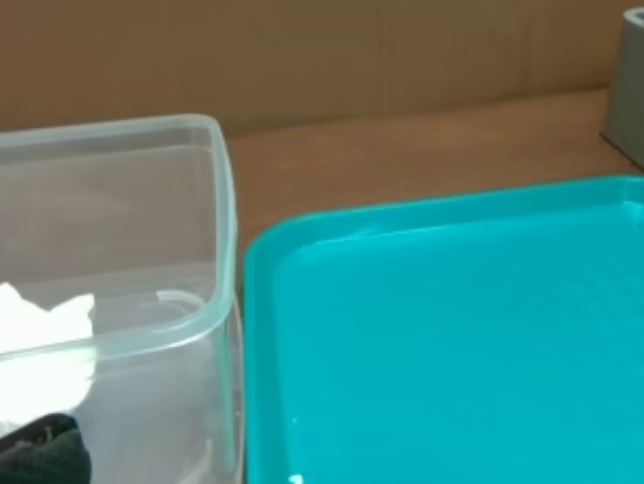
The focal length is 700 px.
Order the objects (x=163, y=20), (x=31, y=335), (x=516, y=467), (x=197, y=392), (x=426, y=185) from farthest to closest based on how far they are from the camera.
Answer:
1. (x=163, y=20)
2. (x=426, y=185)
3. (x=31, y=335)
4. (x=516, y=467)
5. (x=197, y=392)

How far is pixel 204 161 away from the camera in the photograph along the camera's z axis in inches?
14.59

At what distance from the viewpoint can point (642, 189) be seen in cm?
45.6

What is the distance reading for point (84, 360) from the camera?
0.226 metres

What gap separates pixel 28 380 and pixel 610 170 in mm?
434

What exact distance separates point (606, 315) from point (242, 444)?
20.2cm

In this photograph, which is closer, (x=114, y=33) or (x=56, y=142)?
(x=56, y=142)

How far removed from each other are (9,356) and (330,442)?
0.469ft

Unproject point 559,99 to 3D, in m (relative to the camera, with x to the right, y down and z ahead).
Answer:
(0.228, -0.136, 0.637)

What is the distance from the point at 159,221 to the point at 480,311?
7.22 inches

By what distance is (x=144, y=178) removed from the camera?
1.253ft

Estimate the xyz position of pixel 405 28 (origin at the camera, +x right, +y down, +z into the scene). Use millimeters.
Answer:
(73, -184, 590)

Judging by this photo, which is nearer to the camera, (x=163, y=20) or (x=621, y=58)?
(x=621, y=58)

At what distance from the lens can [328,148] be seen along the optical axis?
579 mm

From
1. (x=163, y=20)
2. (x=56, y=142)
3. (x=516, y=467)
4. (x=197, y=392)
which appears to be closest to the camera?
(x=197, y=392)

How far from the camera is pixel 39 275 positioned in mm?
411

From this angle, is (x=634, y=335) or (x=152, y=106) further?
(x=152, y=106)

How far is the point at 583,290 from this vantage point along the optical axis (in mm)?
387

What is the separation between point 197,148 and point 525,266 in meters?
0.200

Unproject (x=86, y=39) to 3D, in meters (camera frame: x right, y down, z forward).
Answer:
(-0.179, -0.157, 0.562)

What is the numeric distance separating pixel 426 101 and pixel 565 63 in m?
0.141

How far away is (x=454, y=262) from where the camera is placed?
421mm

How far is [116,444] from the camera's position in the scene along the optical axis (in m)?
0.256
